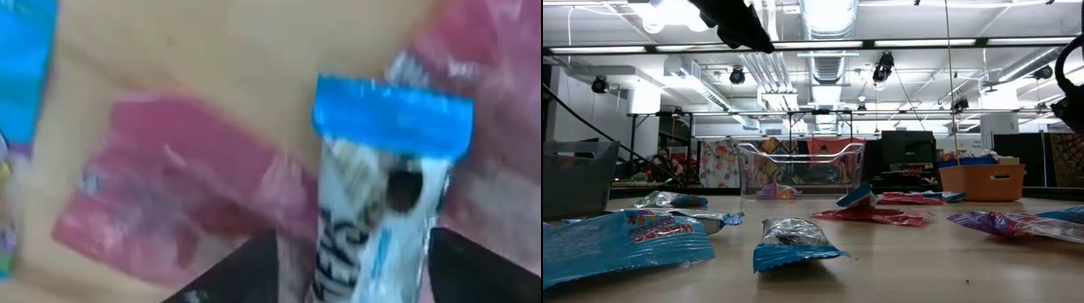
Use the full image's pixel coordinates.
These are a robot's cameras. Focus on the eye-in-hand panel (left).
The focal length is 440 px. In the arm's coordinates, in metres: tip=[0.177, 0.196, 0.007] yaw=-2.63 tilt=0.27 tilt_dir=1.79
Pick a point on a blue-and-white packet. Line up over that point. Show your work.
Blue-and-white packet: at (386, 194)
Going straight down, the gripper lands at: (367, 251)
Gap right in the picture: about 0.003 m
Gap up in the picture: about 0.024 m
Picture right, in the arm's axes = (cos(yaw), sin(yaw)) = (cos(-2.63), sin(-2.63)) = (-0.872, -0.490)
Picture up, in the arm's axes = (-sin(yaw), cos(yaw)) = (0.490, -0.872)
Move = gap right * picture right + gap up * picture up = 0.003 * (-0.872, -0.490) + 0.024 * (0.490, -0.872) = (0.009, -0.022) m
New position = tip + move = (0.177, 0.196) + (0.009, -0.022) = (0.186, 0.174) m
Length of the move = sqrt(0.009^2 + (-0.022)^2) = 0.024 m
Lined up already (within 0.02 m)? 0.024 >= 0.02, so no
